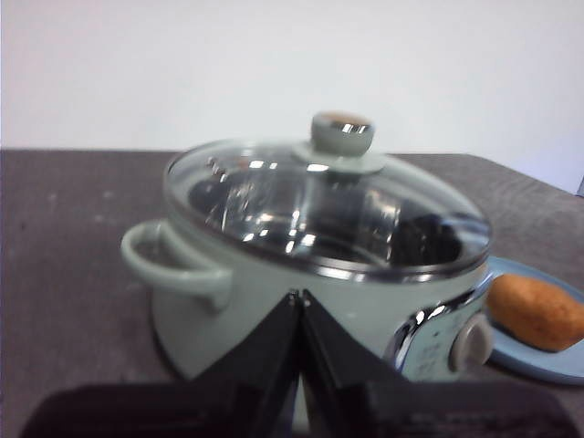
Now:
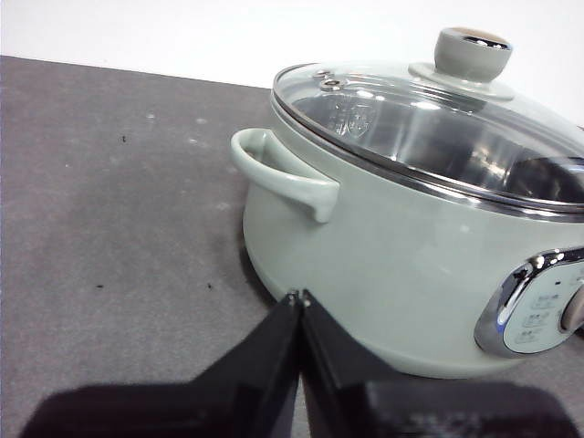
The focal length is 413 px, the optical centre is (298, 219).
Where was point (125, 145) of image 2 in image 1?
[24, 233]
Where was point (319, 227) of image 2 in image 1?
[221, 312]
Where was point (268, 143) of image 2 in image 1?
[162, 237]
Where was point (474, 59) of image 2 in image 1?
[344, 140]
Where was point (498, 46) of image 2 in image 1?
[362, 128]
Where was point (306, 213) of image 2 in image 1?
[205, 302]
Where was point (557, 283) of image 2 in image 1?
[436, 335]
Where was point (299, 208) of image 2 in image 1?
[198, 298]
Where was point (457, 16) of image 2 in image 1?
[348, 74]
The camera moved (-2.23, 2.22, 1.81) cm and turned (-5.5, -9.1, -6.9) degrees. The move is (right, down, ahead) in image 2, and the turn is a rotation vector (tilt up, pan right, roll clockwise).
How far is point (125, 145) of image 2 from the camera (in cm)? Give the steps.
Match in image 1: (24, 233)
Lens distortion: small
With the camera's turn undone = (24, 233) rotated by (5.5, 9.1, 6.9) degrees = (112, 167)
Shift in y = 167 - 145 = 22 px
Pixels from centre = 167 - 219 = -52 px
Depth = (focal length · move down - pixels from centre · move ahead) / shift = (413 · 2.22 - (-52) · 1.81) / 22 = (916.86 - (-94.12)) / 22 = 1010.98 / 22 = 46.0 cm
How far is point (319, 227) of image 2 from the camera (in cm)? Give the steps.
Match in image 1: (221, 312)
Lens distortion: small
With the camera's turn undone = (221, 312) rotated by (5.5, 9.1, 6.9) degrees = (280, 264)
Shift in x = 280 - 319 = -39 px
Pixels from centre = 280 - 298 = -18 px
Depth = (focal length · move right - pixels from centre · move ahead) / shift = (413 · (-2.23) - (-18) · 1.81) / (-39) = (-920.99 - (-32.58)) / (-39) = -888.41 / (-39) = 22.8 cm
